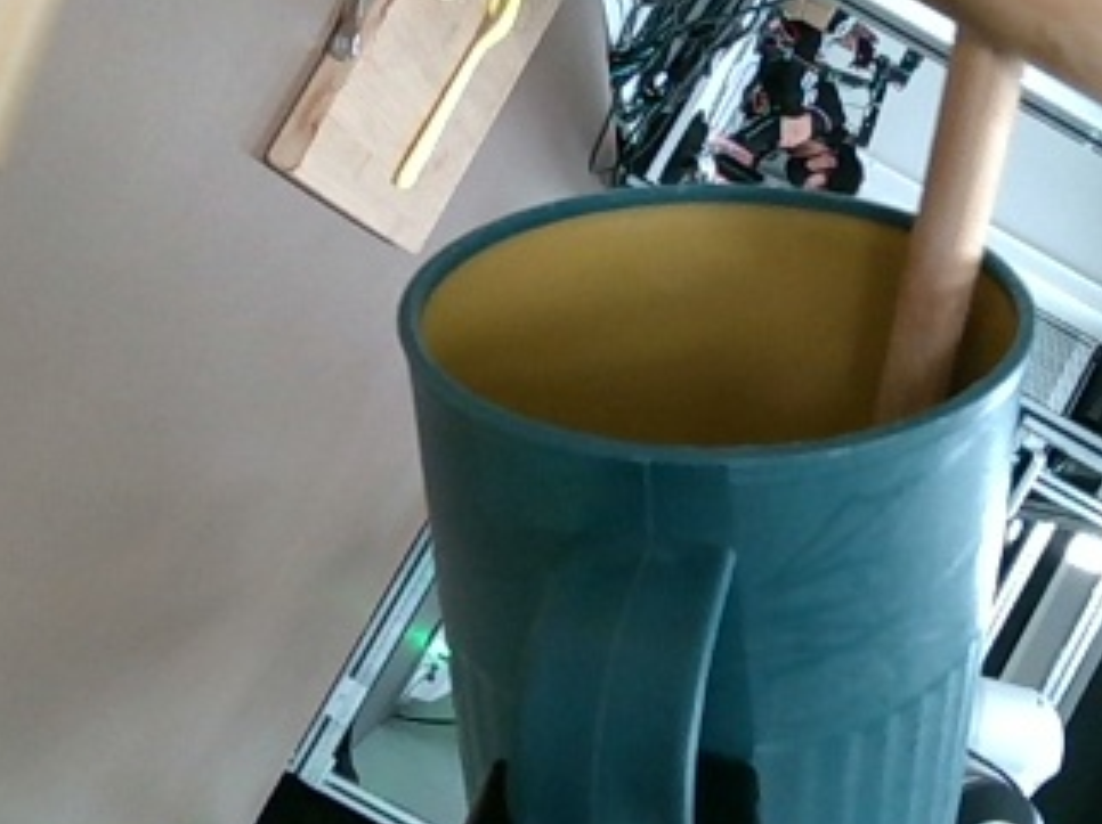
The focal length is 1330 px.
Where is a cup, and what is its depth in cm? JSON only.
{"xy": [696, 562], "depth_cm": 13.1}
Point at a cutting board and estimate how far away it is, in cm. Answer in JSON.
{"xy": [354, 124], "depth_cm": 69.8}
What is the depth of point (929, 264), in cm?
16.8
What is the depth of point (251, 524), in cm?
100.8
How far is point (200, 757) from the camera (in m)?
1.290
